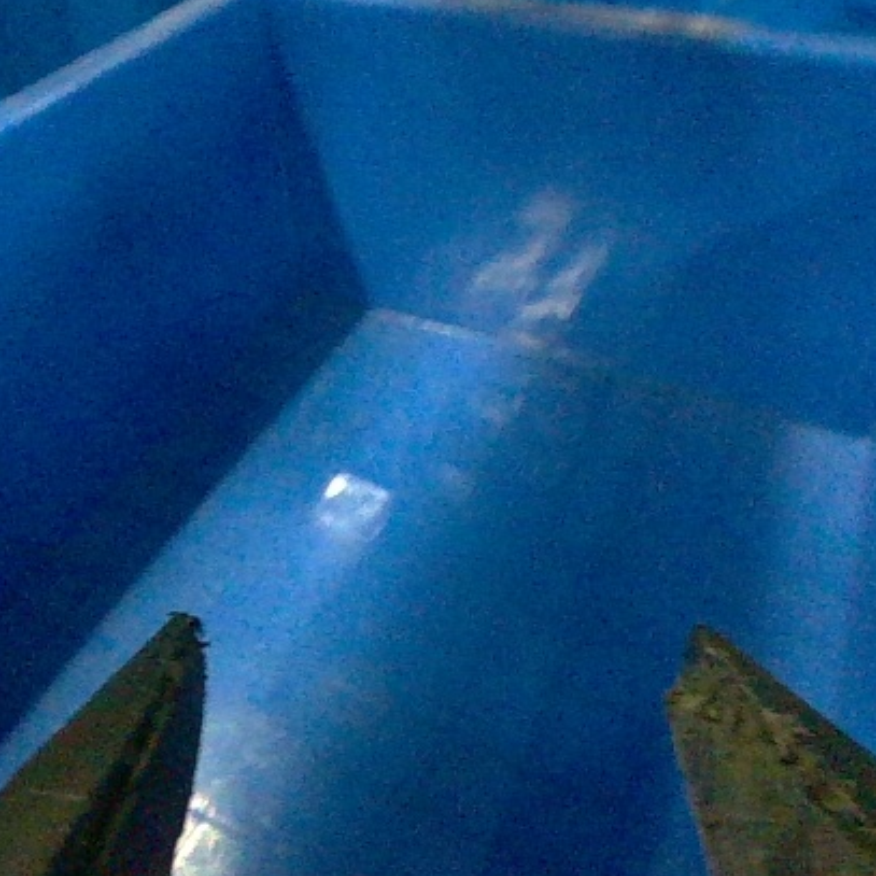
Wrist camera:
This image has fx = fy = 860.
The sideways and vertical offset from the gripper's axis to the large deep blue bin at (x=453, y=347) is 4cm to the right and 11cm down.
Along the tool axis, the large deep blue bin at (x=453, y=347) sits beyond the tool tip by 36cm.
